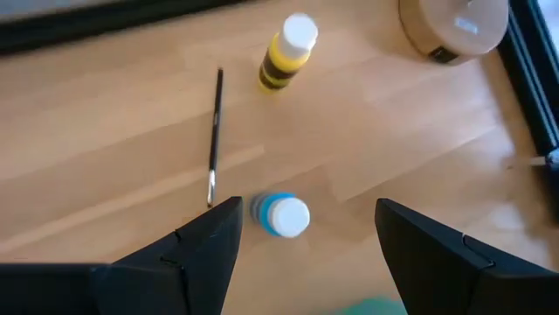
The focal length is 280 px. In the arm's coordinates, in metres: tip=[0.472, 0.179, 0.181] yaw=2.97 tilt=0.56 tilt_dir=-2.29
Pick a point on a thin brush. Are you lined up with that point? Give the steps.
Thin brush: pixel (214, 136)
Spot straight below the gripper: (236, 201)
Offset right in the picture: about -0.024 m
Offset up in the picture: about 0.064 m
Picture right, in the arm's axes = (cos(yaw), sin(yaw)) = (cos(2.97), sin(2.97)) = (-0.985, 0.171)
Picture up, in the arm's axes = (-sin(yaw), cos(yaw)) = (-0.171, -0.985)
Move = offset right * picture right + offset up * picture up = -0.024 * (-0.985, 0.171) + 0.064 * (-0.171, -0.985) = (0.013, -0.067) m
Target = tip + move = (0.472, 0.179) + (0.013, -0.067) = (0.485, 0.112) m
Distance to move = sqrt(0.013^2 + (-0.067)^2) = 0.068 m
Lined up (within 0.02 m)? 0.068 >= 0.02, so no
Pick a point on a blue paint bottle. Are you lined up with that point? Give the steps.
Blue paint bottle: pixel (281, 215)
Spot straight below the gripper: (236, 201)
Offset right in the picture: about 0.016 m
Offset up in the picture: about -0.008 m
Picture right, in the arm's axes = (cos(yaw), sin(yaw)) = (cos(2.97), sin(2.97)) = (-0.985, 0.171)
Picture up, in the arm's axes = (-sin(yaw), cos(yaw)) = (-0.171, -0.985)
Move = offset right * picture right + offset up * picture up = 0.016 * (-0.985, 0.171) + (-0.008) * (-0.171, -0.985) = (-0.014, 0.011) m
Target = tip + move = (0.472, 0.179) + (-0.014, 0.011) = (0.458, 0.190) m
Distance to move = sqrt((-0.014)^2 + 0.011^2) = 0.018 m
Lined up (within 0.02 m)? 0.018 < 0.02, so yes
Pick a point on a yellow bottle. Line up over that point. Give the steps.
Yellow bottle: pixel (286, 53)
Spot straight below the gripper: (236, 201)
Offset right in the picture: about 0.024 m
Offset up in the picture: about 0.115 m
Picture right, in the arm's axes = (cos(yaw), sin(yaw)) = (cos(2.97), sin(2.97)) = (-0.985, 0.171)
Picture up, in the arm's axes = (-sin(yaw), cos(yaw)) = (-0.171, -0.985)
Move = offset right * picture right + offset up * picture up = 0.024 * (-0.985, 0.171) + 0.115 * (-0.171, -0.985) = (-0.043, -0.109) m
Target = tip + move = (0.472, 0.179) + (-0.043, -0.109) = (0.429, 0.070) m
Distance to move = sqrt((-0.043)^2 + (-0.109)^2) = 0.117 m
Lined up before moving (within 0.02 m)? 0.117 >= 0.02, so no
